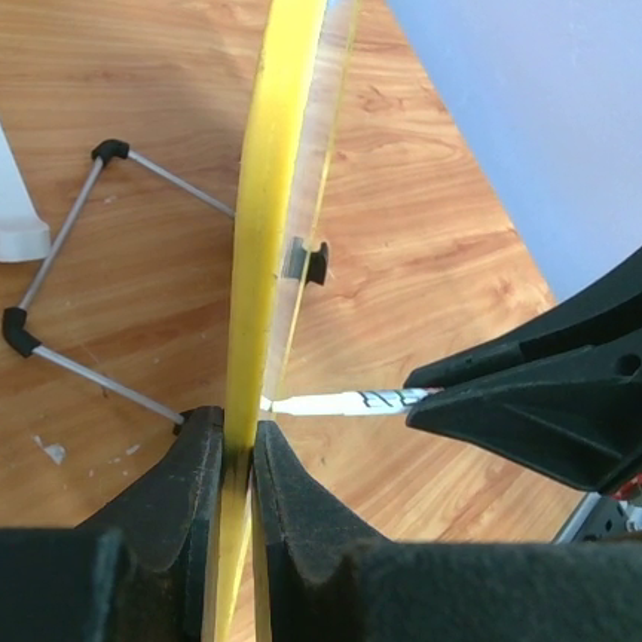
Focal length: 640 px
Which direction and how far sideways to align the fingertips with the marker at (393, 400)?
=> 61 millimeters to the right
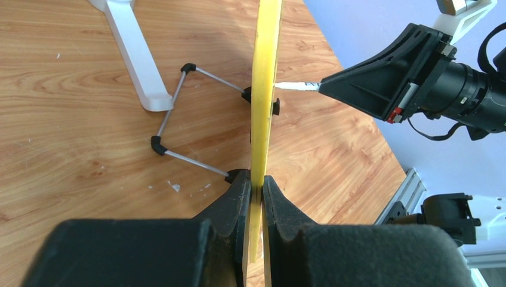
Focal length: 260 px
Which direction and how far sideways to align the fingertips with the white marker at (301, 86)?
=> 50 millimeters to the right
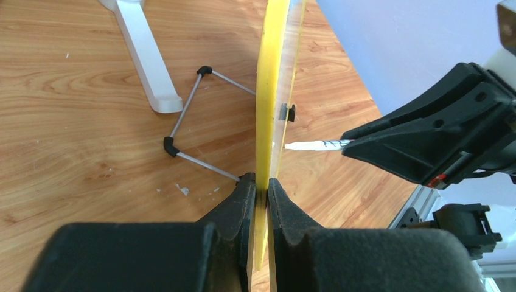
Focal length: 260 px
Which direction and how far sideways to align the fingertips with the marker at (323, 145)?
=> 57 millimeters to the right
